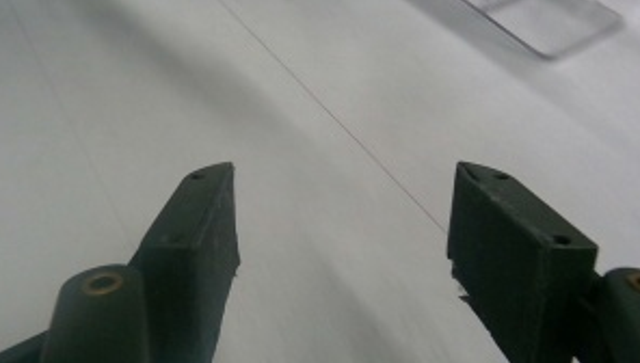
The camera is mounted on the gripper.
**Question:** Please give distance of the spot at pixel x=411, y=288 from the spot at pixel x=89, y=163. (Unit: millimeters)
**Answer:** approximately 129 millimeters

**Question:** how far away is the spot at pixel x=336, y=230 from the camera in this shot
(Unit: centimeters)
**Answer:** approximately 16.5 centimeters

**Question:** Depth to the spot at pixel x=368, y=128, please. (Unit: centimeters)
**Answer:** approximately 19.3 centimeters

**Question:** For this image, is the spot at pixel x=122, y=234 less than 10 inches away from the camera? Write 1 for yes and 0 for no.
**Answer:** 1

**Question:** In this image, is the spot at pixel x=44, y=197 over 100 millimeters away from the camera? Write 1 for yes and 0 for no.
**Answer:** 1

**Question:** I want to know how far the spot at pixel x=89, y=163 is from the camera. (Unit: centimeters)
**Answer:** approximately 18.0 centimeters

